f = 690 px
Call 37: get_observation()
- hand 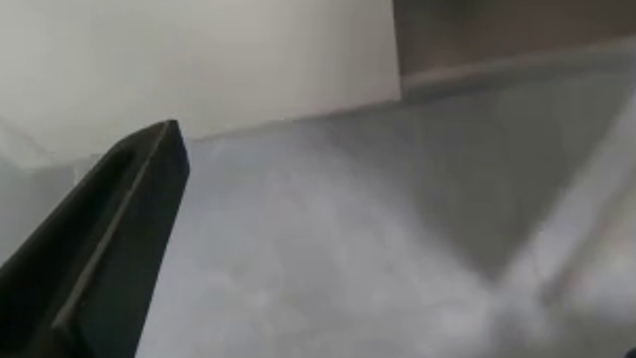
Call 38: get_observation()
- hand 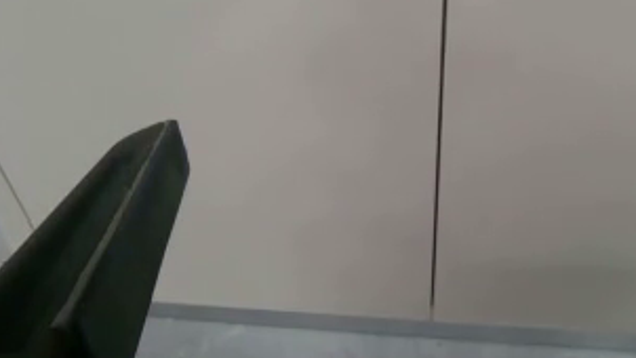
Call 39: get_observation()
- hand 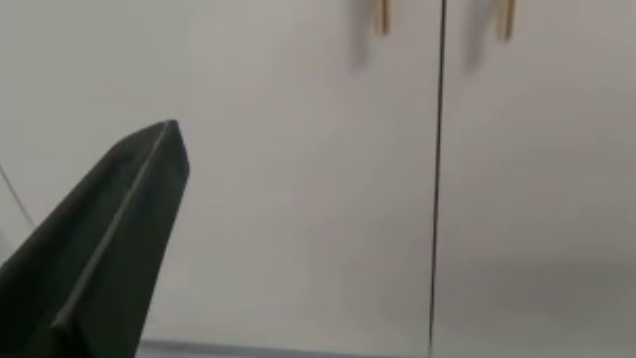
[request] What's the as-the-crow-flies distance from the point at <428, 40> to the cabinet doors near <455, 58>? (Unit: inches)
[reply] Roughly 0.9 inches
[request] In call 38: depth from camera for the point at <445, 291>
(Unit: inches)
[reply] Roughly 25.0 inches
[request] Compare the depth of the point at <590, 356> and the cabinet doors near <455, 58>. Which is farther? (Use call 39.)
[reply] The point at <590, 356>
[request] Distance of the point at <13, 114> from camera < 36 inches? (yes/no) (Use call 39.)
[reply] Yes
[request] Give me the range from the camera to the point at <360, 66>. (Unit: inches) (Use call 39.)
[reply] Roughly 18.5 inches
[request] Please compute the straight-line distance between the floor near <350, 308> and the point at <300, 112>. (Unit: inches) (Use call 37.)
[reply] Roughly 8.7 inches
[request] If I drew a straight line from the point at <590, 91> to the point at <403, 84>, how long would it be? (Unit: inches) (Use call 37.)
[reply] Roughly 10.2 inches
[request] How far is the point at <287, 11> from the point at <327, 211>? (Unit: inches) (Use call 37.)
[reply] Roughly 12.2 inches
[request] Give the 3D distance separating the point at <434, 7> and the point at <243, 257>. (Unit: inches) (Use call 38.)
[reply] Roughly 12.2 inches
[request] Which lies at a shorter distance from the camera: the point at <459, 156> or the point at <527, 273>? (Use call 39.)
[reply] The point at <459, 156>
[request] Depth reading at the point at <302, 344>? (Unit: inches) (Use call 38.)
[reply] Roughly 30.9 inches
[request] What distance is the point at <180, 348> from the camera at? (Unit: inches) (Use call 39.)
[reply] Roughly 34.3 inches
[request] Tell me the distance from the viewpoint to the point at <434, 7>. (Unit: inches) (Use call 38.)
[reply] Roughly 17.0 inches
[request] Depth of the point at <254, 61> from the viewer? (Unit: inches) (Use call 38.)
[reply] Roughly 19.1 inches
